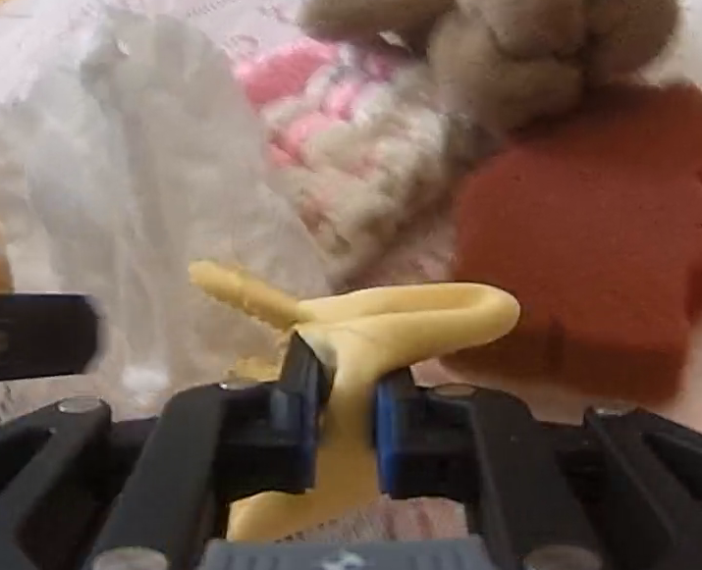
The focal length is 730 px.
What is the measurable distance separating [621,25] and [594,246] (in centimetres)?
7.1

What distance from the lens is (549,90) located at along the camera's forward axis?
0.671 ft

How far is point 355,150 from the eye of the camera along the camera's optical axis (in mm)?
230

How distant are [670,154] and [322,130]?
112 mm

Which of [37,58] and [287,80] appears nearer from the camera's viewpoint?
[287,80]

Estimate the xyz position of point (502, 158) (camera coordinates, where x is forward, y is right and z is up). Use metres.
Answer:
(0.211, 0.045, 0.037)

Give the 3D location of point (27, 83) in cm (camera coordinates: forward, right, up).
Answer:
(34.1, -16.7, 9.9)

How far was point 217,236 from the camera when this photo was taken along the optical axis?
0.19 m

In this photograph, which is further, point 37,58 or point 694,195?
point 37,58

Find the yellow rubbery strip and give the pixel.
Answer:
(410,308)

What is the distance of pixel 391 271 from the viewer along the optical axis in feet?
0.79

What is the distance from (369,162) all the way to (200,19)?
6.82 inches

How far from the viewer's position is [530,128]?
0.22 metres

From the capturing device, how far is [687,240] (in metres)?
0.17

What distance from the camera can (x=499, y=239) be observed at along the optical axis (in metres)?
0.19

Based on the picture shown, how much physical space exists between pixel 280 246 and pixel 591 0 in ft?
0.37

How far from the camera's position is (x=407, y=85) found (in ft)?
0.79
